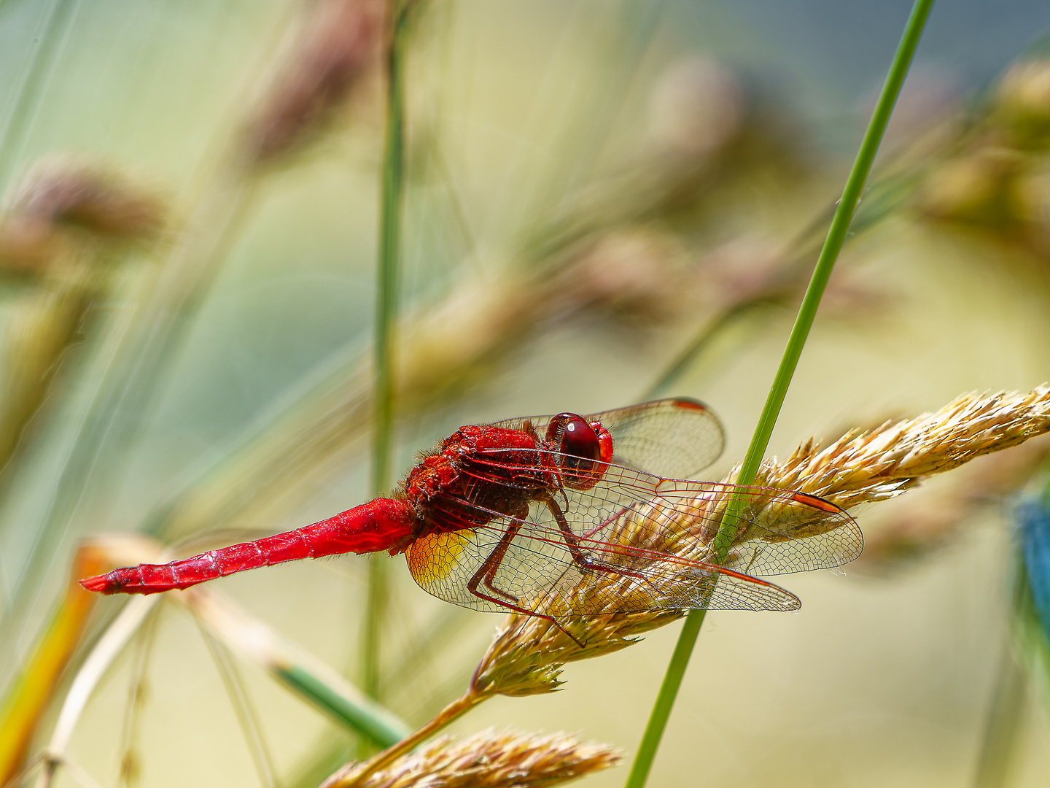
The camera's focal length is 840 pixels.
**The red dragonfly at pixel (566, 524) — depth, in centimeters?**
approx. 6.0 centimeters

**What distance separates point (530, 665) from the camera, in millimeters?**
approx. 40 millimeters

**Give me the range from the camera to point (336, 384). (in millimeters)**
approx. 83 millimeters

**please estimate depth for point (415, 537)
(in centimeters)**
approx. 6.4 centimeters

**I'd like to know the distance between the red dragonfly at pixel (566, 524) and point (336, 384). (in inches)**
approx. 1.4 inches

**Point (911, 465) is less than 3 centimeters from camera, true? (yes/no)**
no

